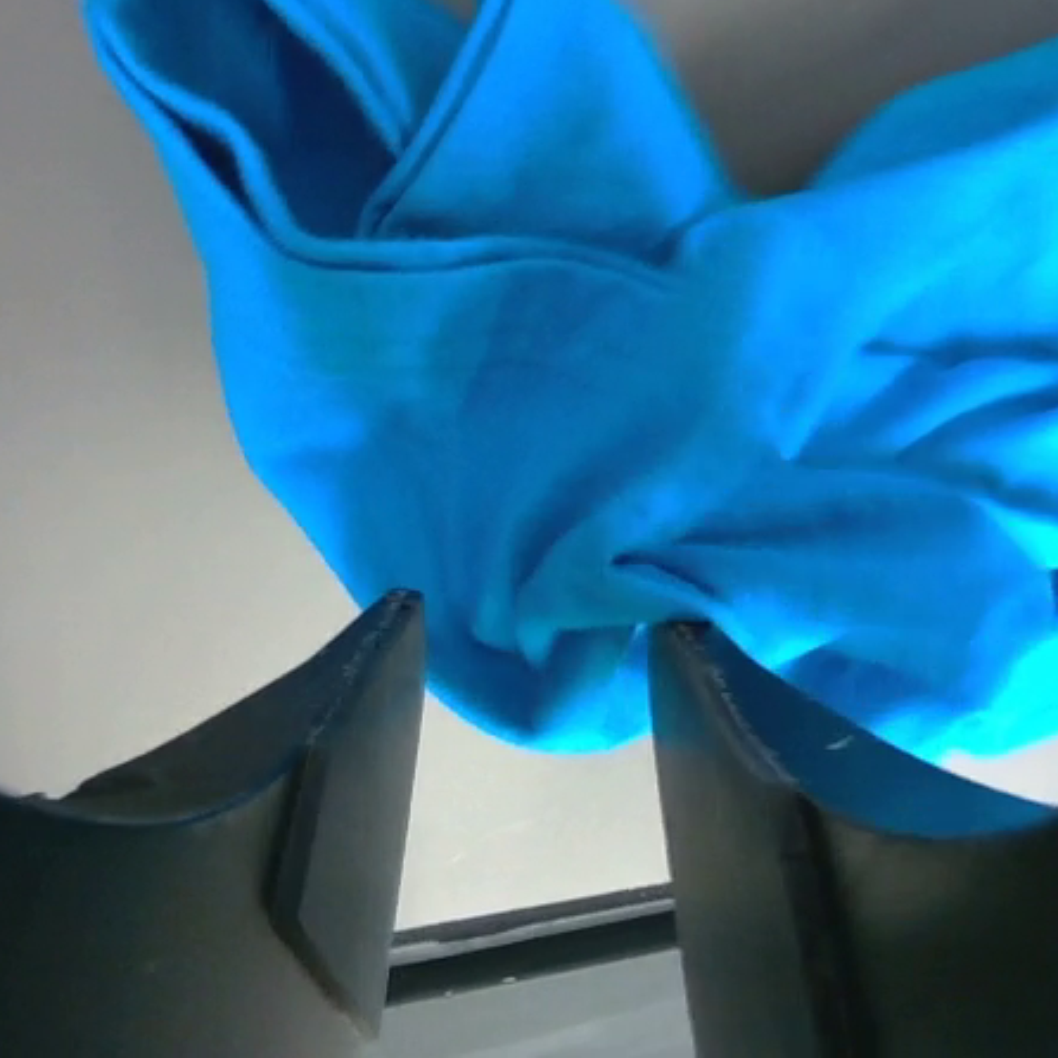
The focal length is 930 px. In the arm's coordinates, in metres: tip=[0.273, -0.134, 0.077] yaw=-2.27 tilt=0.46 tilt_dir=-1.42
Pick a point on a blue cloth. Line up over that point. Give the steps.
Blue cloth: at (919, 418)
Going straight down, the gripper lands at: (532, 609)
Offset right in the picture ≈ 0.089 m
Offset up in the picture ≈ 0.009 m
Picture right, in the arm's axes = (cos(yaw), sin(yaw)) = (cos(-2.27), sin(-2.27)) = (-0.644, -0.765)
Picture up, in the arm's axes = (-sin(yaw), cos(yaw)) = (0.765, -0.644)
Move = offset right × picture right + offset up × picture up = 0.089 × (-0.644, -0.765) + 0.009 × (0.765, -0.644) = (-0.050, -0.074) m
Target = tip + move = (0.273, -0.134) + (-0.050, -0.074) = (0.223, -0.208) m
Length of the move = √((-0.050)² + (-0.074)²) = 0.089 m
Lined up to begin with (within 0.02 m)? 0.089 ≥ 0.02, so no
